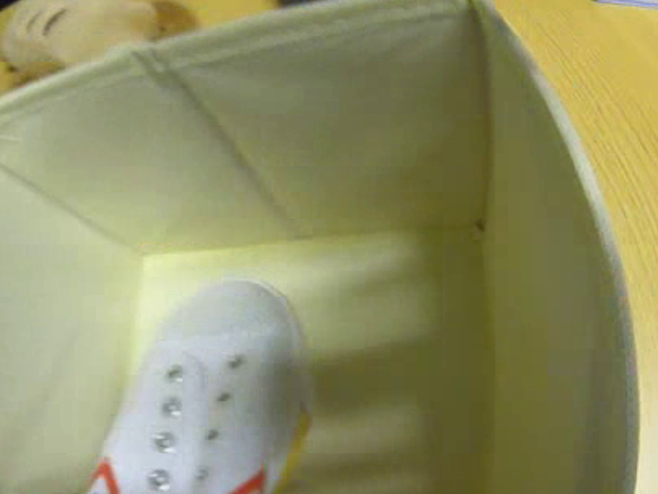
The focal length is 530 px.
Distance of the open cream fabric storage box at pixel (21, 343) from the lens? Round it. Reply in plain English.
In camera coordinates, the open cream fabric storage box at pixel (21, 343) has a depth of 0.19 m.
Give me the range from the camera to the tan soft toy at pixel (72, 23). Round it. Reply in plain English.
The camera is separated from the tan soft toy at pixel (72, 23) by 0.35 m.
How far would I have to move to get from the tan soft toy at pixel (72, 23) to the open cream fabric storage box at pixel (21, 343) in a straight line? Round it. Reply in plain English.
Measured point to point, the tan soft toy at pixel (72, 23) and the open cream fabric storage box at pixel (21, 343) are 0.31 m apart.
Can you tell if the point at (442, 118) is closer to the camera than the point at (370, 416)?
yes
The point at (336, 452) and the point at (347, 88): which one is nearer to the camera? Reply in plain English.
Weighing the point at (336, 452) against the point at (347, 88) for camera distance, the nearer is the point at (347, 88).
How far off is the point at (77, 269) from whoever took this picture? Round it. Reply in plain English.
Looking through the camera, the point at (77, 269) is about 0.23 m away.
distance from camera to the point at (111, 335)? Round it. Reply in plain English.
The distance between the lens and the point at (111, 335) is 0.25 m.
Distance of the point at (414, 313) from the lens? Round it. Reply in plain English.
From where the picture was taken, the point at (414, 313) is about 0.27 m away.
